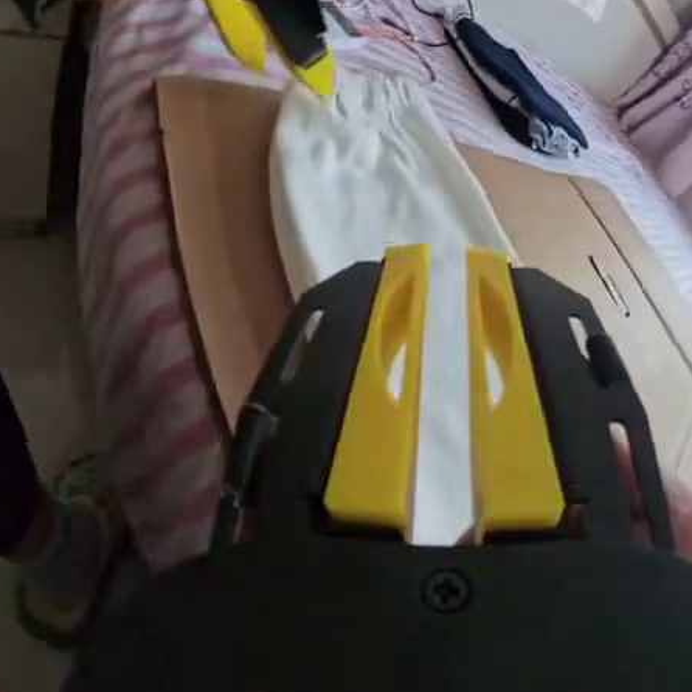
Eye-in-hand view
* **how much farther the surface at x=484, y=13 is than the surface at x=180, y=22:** 77.9cm
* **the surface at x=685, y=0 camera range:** 145.4cm
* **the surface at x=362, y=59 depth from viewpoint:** 73.5cm
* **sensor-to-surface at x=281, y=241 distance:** 39.7cm
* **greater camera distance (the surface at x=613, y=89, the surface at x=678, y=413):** the surface at x=613, y=89
